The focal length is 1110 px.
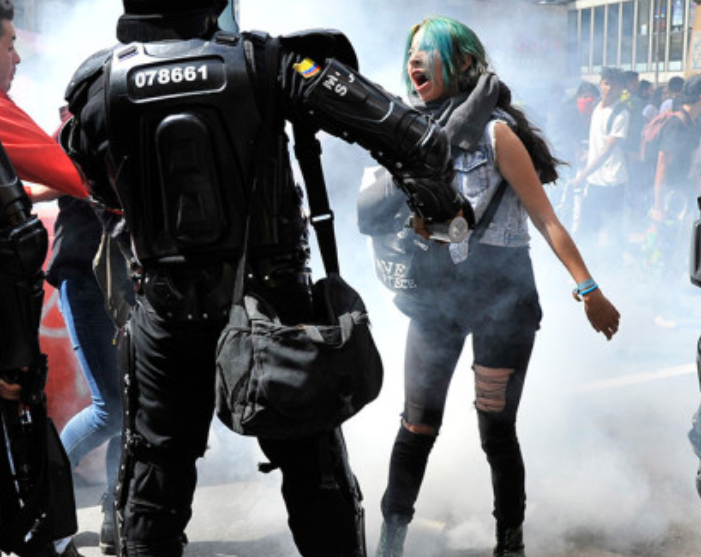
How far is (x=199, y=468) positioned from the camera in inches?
201

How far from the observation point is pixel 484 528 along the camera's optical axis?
4161 millimetres

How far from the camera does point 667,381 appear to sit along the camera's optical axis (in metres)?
6.52

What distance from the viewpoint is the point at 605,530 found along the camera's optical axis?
164 inches

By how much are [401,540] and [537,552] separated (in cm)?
61

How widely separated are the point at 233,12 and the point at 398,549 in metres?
1.81

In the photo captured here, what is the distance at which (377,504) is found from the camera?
4376 mm

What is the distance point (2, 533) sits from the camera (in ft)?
8.14

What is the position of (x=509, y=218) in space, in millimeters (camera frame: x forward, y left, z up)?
(3600, -506, 191)

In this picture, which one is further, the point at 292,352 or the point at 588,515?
the point at 588,515

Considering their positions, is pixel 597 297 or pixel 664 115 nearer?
pixel 597 297

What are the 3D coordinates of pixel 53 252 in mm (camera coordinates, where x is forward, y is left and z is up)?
(4118, 1116, 97)

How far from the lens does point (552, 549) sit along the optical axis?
4.00 m

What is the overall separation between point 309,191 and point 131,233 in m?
0.46

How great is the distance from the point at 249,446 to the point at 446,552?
1547 millimetres

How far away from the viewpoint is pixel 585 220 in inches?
420

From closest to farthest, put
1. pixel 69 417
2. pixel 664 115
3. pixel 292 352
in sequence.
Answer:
pixel 292 352 → pixel 69 417 → pixel 664 115

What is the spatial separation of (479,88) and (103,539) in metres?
2.08

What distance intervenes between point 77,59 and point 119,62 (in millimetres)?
7907

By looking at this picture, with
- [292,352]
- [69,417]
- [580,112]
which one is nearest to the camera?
[292,352]

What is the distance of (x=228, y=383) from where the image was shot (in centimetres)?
252

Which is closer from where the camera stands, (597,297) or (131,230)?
(131,230)

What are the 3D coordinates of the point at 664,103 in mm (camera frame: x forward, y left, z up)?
(12457, -3414, 1908)
